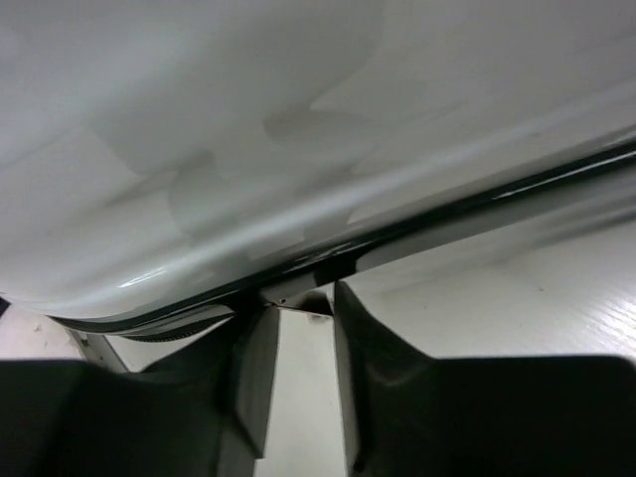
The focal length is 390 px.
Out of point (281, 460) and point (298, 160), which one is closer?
point (298, 160)

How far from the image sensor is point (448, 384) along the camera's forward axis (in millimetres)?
32

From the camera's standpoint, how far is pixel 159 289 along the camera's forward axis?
0.108m

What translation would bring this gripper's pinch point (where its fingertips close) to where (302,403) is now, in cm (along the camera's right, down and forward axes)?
(-0.5, 7.3, 7.2)

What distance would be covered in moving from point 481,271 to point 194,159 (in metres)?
0.167

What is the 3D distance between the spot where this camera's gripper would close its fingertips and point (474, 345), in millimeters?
100

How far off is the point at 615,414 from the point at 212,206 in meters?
0.084

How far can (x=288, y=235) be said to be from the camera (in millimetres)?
102

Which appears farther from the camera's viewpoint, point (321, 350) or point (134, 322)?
point (321, 350)

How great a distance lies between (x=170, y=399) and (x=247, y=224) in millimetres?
58

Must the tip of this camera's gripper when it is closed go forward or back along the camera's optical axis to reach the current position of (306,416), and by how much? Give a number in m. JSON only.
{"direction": "forward", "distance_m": 0.069}

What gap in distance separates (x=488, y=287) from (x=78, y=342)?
29.9 centimetres

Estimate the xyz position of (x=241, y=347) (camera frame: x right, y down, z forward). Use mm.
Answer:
(-17, 24, 88)

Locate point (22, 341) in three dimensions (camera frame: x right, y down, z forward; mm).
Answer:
(-252, 85, 329)

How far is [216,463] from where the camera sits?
0.224 feet

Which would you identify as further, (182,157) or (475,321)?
(475,321)

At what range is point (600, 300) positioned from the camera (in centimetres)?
18.2

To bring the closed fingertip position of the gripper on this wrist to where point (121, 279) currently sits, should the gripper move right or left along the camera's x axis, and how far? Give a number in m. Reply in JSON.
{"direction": "left", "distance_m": 0.049}

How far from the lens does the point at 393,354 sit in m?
0.082

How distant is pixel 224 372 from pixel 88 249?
57mm

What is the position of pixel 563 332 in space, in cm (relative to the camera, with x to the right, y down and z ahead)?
(11.5, 4.3, 18.3)

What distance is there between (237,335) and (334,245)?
0.034 meters

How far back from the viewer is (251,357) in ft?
0.304

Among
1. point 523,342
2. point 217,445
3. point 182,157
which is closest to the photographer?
point 217,445

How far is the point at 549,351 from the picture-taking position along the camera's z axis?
0.598 feet

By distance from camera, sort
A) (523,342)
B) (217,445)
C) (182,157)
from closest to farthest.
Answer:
(217,445), (182,157), (523,342)

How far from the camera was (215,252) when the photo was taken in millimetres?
102
